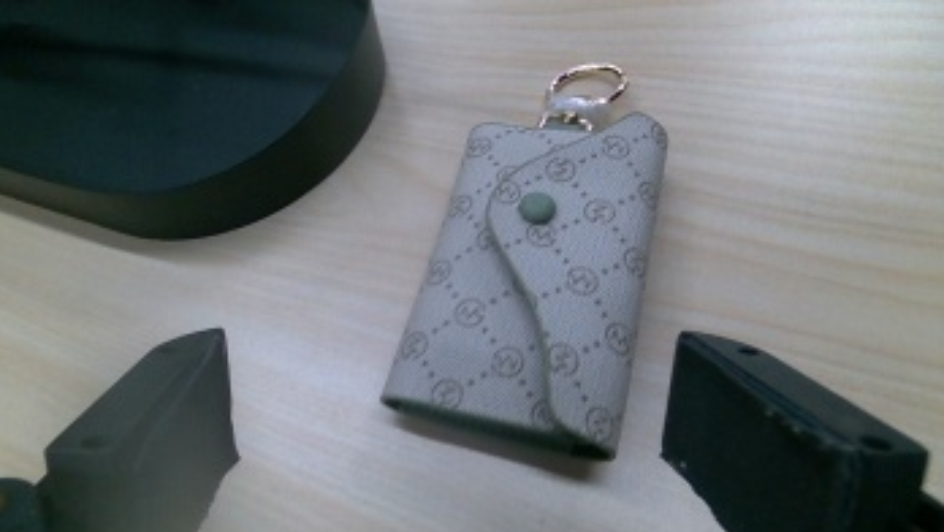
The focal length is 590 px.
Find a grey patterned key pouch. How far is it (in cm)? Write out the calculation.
Location: (514, 356)
Edge pixels: (446, 222), (643, 273)
Span in the image = √((643 - 446)² + (273 - 222)²) = 203 px
True span ≈ 5.9 cm
Distance = focal length × true span / span in the image = 590 × 5.9 / 203 = 17.1 cm
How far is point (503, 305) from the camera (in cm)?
16.6
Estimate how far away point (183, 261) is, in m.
0.22
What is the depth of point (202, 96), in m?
0.26
